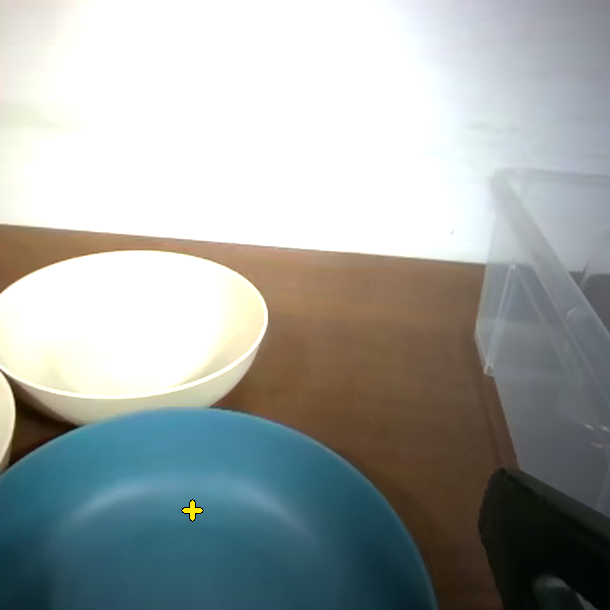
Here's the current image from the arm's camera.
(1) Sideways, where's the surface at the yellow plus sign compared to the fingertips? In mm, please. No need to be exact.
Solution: 17 mm to the left.
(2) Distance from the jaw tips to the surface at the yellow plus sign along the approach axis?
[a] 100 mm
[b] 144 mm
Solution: b
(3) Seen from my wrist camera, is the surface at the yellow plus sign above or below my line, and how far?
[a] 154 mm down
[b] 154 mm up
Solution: a
